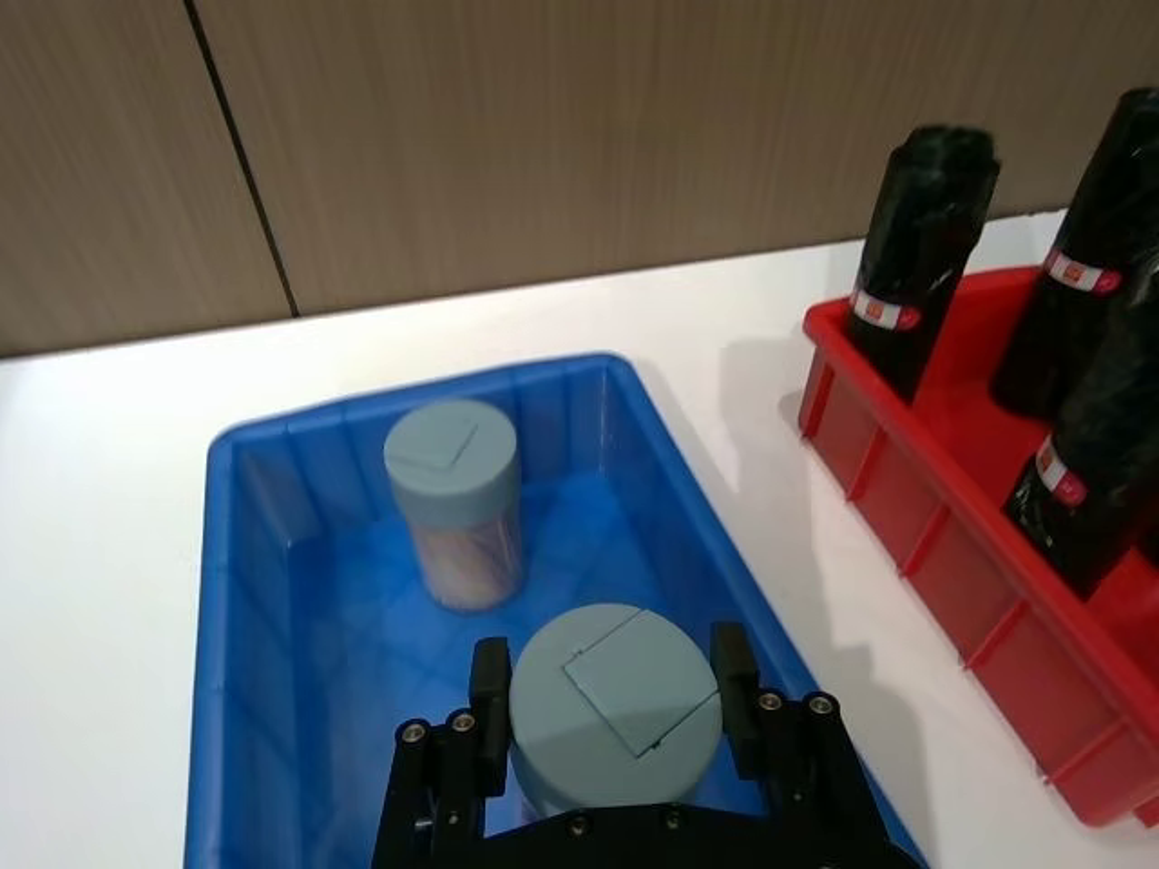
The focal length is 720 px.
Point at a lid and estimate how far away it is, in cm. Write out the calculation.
Pixel: (448, 453)
Edges: (387, 471), (517, 457)
Size in the image = sqrt((517 - 387)**2 + (471 - 457)**2) = 131 px
Actual size ~ 4.7 cm
Depth = focal length * actual size / size in the image = 720 * 4.7 / 131 = 25.8 cm
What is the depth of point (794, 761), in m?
0.151
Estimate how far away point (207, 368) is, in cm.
43.5
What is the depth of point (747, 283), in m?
0.509
